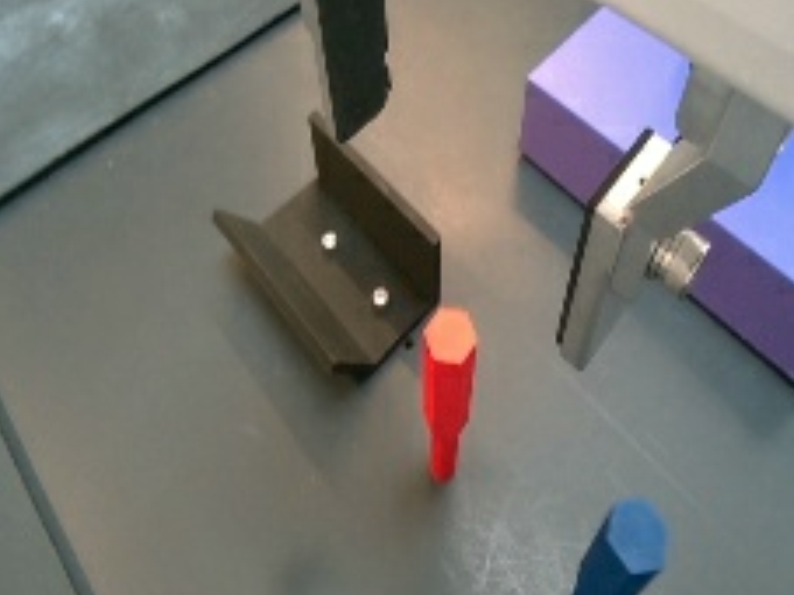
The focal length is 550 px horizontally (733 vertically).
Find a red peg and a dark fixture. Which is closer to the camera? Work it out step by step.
Red peg: at (449, 397), depth: about 24.1 cm
Dark fixture: at (337, 271), depth: about 36.4 cm
Depths: 24.1 < 36.4
Answer: red peg
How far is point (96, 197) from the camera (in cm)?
40.1
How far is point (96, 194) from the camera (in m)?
0.402
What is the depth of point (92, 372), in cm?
33.7
